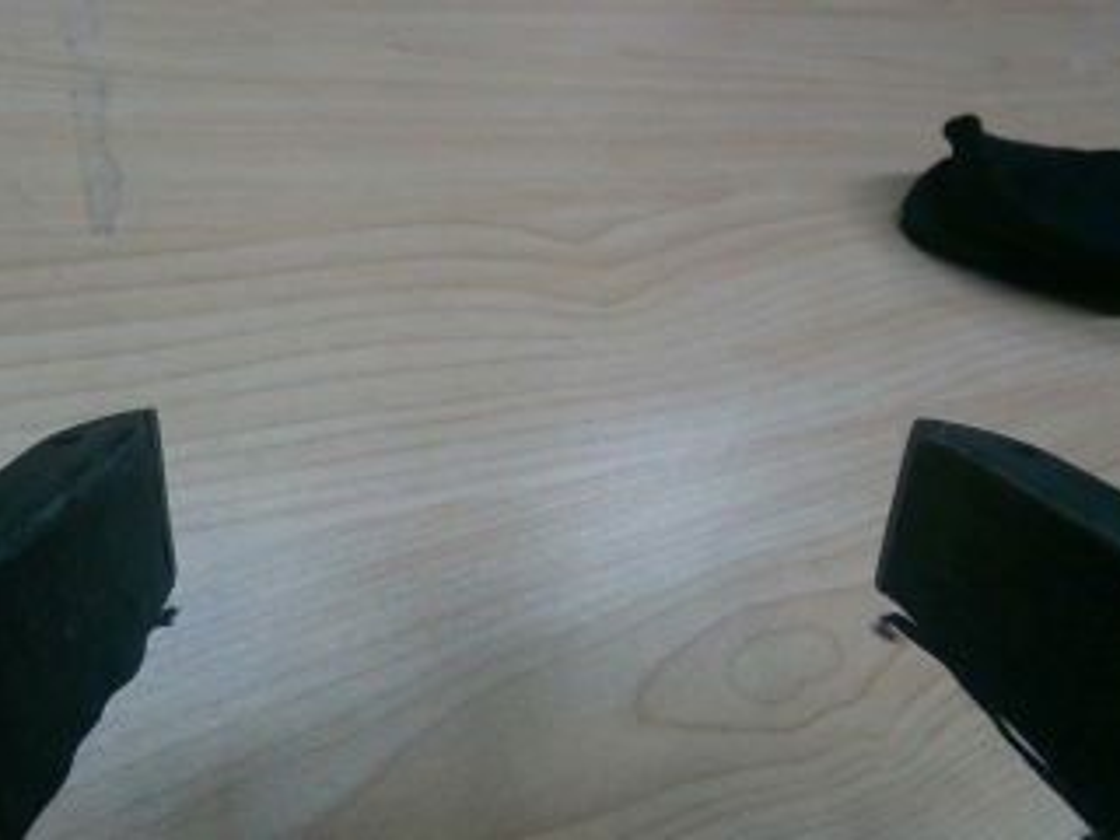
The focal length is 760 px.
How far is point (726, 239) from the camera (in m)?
0.224
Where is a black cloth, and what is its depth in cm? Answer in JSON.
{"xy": [1069, 218], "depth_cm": 22.3}
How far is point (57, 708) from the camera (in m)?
0.068
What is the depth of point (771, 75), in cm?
30.6
